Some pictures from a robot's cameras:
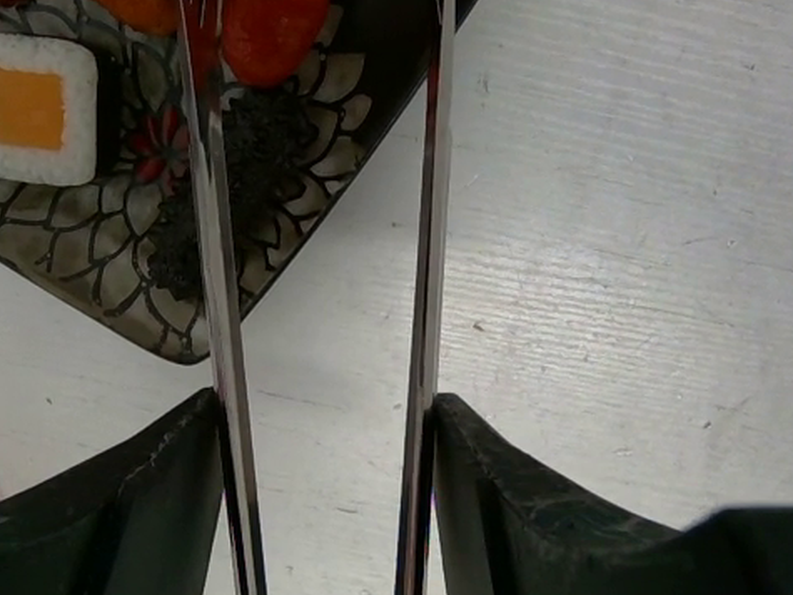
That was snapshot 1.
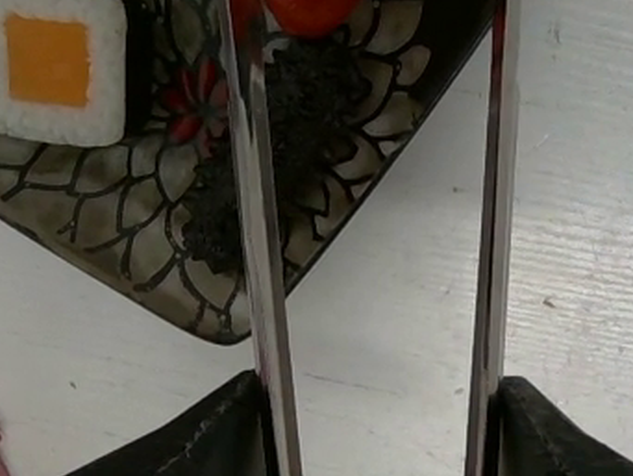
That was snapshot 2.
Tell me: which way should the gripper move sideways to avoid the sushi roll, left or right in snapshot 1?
Right.

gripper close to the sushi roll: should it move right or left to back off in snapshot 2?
Right.

